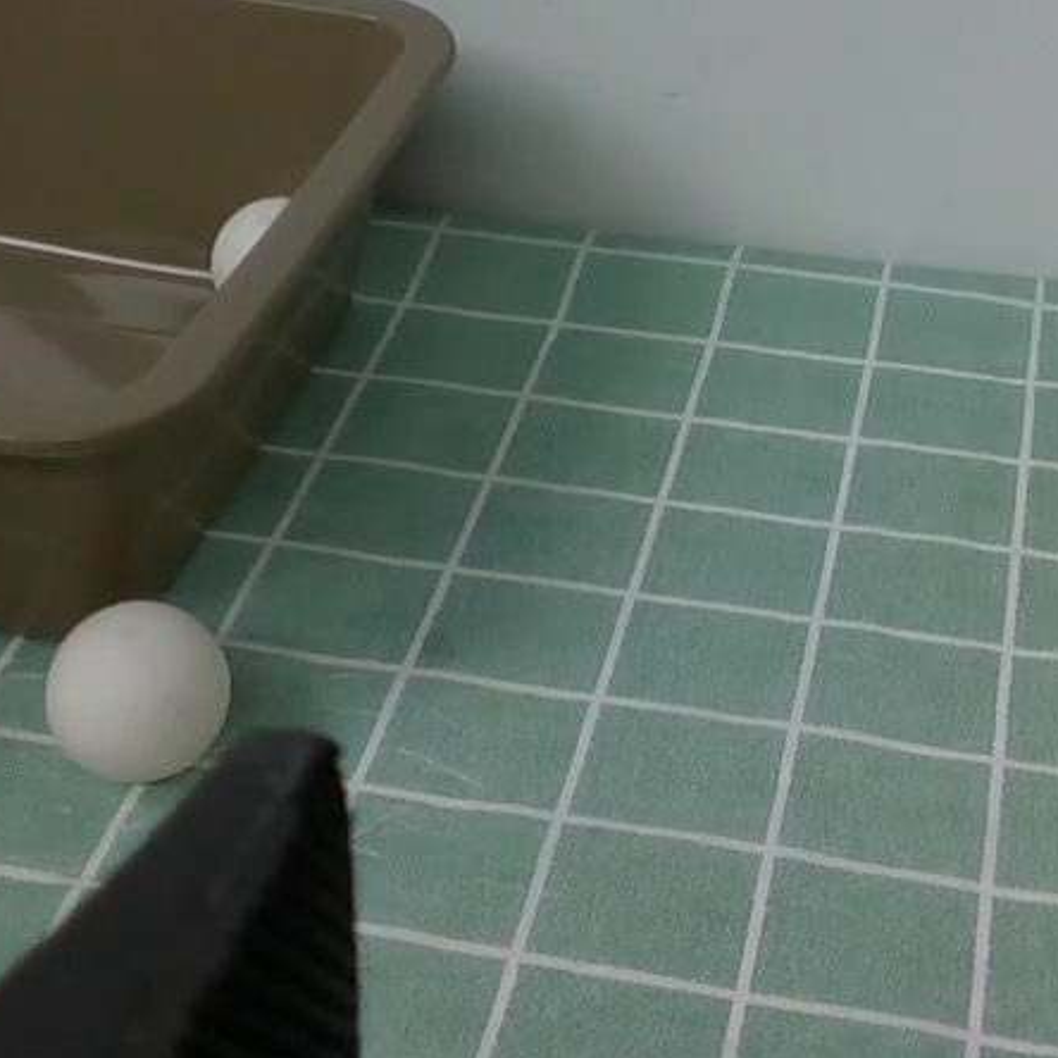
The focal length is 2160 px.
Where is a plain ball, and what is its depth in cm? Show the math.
Position in the image: (144, 680)
Edge pixels: (83, 763), (192, 618)
Size in the image = √((192 − 83)² + (763 − 618)²) = 181 px
Real size ≈ 3.9 cm
Distance from the camera = focal length × real size ÷ size in the image = 2160 × 3.9 ÷ 181 = 46.5 cm
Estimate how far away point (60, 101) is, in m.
0.663
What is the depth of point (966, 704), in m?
0.521
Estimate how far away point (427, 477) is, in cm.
59.4
